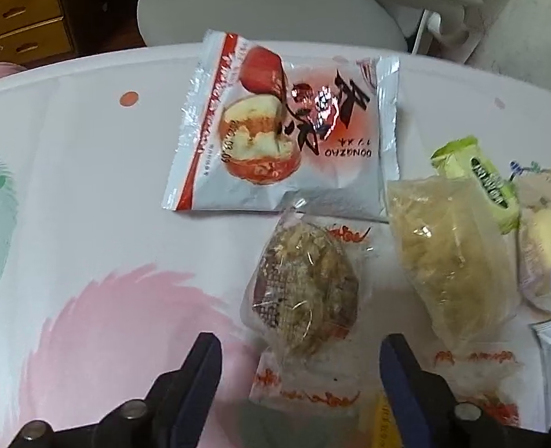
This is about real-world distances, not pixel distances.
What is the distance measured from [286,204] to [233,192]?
0.03m

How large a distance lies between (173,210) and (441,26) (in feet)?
1.72

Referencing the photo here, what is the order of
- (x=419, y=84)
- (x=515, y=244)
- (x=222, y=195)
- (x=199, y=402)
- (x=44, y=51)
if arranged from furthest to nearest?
1. (x=44, y=51)
2. (x=419, y=84)
3. (x=515, y=244)
4. (x=222, y=195)
5. (x=199, y=402)

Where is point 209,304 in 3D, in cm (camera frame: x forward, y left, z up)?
(15.9, 3.1, -3.7)

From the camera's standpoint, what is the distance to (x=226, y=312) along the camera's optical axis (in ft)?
0.52

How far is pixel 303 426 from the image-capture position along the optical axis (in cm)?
14.2

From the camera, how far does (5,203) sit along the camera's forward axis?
0.537 feet

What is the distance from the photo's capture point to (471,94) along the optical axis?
25.3 centimetres

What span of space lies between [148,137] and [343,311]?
141 mm

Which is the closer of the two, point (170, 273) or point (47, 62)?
point (170, 273)

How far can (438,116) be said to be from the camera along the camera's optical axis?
0.760ft

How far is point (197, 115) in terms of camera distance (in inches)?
6.41

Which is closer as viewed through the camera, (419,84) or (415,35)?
(419,84)

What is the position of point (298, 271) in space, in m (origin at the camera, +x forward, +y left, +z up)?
(0.142, -0.009, -0.019)

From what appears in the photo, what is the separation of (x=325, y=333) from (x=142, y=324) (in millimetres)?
83

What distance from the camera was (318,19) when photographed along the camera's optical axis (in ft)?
1.84

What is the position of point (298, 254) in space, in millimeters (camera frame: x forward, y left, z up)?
(145, -9, -12)

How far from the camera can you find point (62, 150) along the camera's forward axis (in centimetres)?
18.1

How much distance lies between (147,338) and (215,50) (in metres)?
0.14

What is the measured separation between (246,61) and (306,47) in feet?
0.34

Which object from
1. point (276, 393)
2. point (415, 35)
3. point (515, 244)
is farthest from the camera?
point (415, 35)

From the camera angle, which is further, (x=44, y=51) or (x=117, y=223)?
(x=44, y=51)

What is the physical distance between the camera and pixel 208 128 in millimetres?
159
